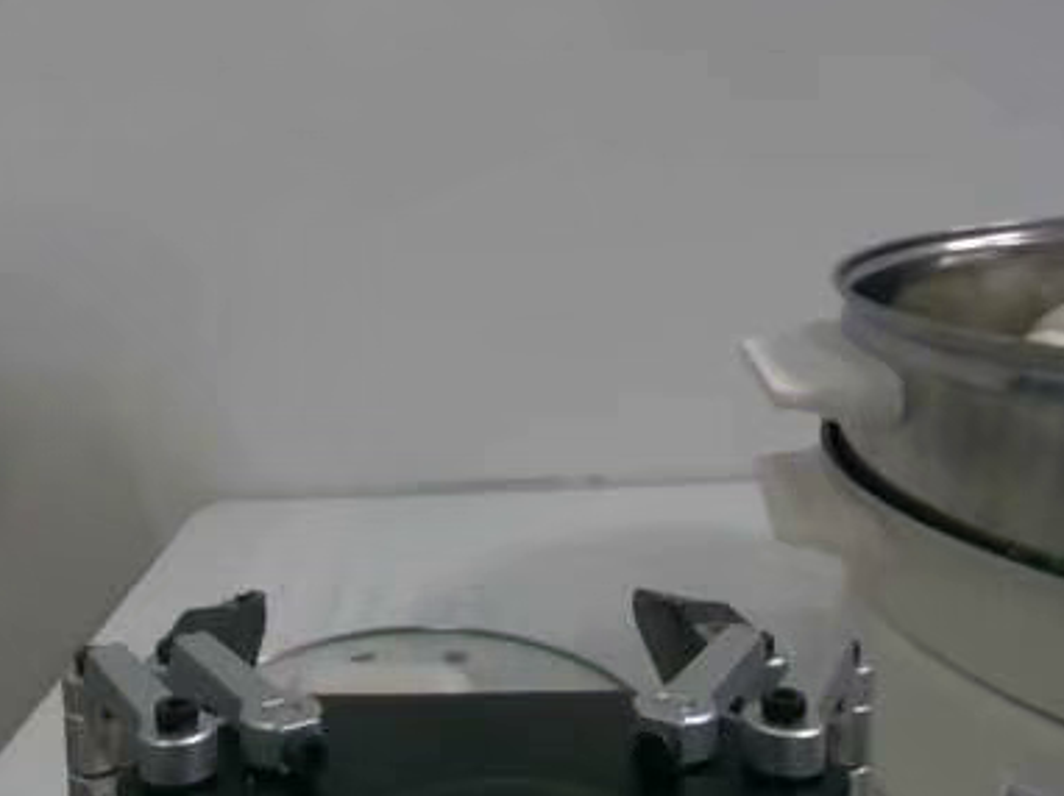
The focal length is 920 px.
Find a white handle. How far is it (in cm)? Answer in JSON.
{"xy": [825, 379], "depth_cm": 34.5}
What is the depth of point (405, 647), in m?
0.535
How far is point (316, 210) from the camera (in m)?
0.716
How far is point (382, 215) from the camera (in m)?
0.710
